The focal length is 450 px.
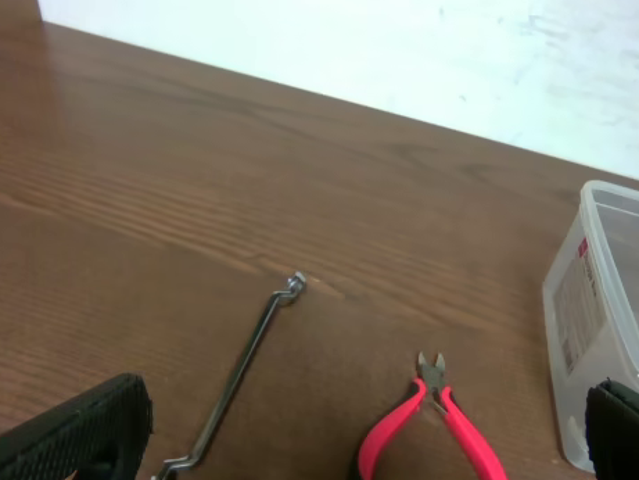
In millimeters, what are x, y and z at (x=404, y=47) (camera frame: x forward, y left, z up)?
(522, -100, 226)

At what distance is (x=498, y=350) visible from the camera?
0.31 metres

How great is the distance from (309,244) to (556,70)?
363 mm

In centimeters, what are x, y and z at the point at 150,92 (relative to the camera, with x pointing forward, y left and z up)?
(54.0, 19.1, 16.9)

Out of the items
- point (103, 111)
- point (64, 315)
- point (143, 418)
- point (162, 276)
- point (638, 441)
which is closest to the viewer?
point (638, 441)

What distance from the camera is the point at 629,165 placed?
0.53 m

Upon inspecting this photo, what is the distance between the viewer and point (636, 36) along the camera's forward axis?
0.45m

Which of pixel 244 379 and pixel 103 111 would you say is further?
pixel 103 111

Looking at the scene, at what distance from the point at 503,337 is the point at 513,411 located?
6.0cm

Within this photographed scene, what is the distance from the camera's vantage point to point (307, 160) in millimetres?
471

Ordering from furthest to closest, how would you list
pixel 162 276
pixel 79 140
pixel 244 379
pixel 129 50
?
pixel 129 50
pixel 79 140
pixel 162 276
pixel 244 379

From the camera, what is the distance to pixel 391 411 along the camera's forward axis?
265 millimetres

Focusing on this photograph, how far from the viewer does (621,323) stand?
0.681 ft

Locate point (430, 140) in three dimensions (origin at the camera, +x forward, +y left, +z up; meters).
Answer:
(0.545, -0.138, 0.122)

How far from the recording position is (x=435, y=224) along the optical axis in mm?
413

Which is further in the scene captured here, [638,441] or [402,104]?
[402,104]

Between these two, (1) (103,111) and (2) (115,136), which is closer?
(2) (115,136)

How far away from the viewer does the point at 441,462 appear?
0.24 meters

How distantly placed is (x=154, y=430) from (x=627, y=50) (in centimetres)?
56.4

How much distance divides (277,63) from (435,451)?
1.616ft

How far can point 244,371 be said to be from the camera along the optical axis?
0.28 m

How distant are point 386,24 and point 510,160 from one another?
22.0cm

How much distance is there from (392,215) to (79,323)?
0.846 feet
